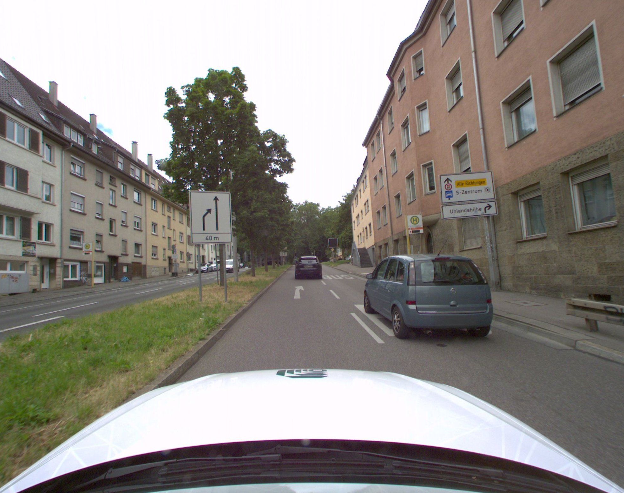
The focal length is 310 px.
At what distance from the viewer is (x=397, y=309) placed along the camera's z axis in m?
5.76

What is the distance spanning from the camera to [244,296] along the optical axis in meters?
10.8

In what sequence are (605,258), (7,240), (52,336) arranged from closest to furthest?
(52,336) < (605,258) < (7,240)

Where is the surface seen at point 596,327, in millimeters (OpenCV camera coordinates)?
(4941, 1393, 5588)

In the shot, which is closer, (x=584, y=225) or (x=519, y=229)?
(x=584, y=225)

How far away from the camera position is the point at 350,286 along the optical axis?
16051 mm

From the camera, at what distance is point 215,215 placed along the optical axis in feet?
31.3

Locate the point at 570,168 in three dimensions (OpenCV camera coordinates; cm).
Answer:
(652, -193, 816)

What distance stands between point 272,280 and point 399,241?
29.5 feet

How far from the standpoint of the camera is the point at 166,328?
5282 mm

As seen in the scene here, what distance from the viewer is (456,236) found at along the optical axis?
13.7 m

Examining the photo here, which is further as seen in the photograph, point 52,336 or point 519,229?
point 519,229

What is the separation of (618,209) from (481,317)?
466cm

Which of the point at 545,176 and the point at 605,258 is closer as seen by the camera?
the point at 605,258

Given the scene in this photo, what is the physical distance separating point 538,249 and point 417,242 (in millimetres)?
8996

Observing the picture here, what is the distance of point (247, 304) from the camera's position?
30.6 ft

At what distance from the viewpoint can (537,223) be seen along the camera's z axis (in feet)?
32.7

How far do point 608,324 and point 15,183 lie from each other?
2769cm

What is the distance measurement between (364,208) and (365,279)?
1813cm

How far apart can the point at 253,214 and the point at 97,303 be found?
36.9 feet

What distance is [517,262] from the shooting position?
10.0 m

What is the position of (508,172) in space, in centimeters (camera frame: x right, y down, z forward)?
(630, -234, 1030)

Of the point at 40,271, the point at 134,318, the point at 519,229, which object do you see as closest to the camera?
the point at 134,318
